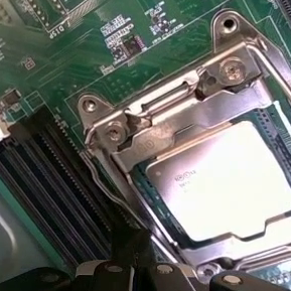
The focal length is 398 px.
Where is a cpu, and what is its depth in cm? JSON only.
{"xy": [237, 179], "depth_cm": 13.8}
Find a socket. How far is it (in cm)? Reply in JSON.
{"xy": [221, 95], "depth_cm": 12.8}
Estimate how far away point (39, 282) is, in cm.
10.4
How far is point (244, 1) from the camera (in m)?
0.12
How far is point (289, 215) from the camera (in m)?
0.14
